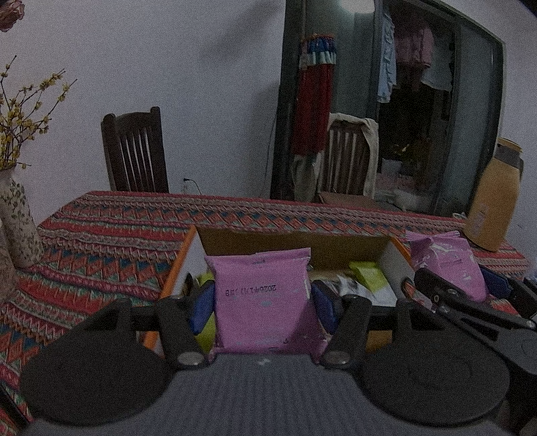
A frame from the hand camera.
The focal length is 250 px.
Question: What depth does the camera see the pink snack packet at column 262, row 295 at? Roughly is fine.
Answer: 14 cm.

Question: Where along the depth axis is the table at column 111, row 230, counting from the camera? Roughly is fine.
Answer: 46 cm.

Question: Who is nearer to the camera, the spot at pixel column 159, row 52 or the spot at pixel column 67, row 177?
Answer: The spot at pixel column 67, row 177.

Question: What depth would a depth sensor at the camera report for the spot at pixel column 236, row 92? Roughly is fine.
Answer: 162 cm.

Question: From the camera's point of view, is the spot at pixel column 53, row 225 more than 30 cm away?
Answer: Yes.

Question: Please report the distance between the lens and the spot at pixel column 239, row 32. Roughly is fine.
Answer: 141 cm.

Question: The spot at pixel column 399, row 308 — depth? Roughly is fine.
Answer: 9 cm.

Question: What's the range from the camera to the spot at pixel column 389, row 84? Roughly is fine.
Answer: 201 cm.

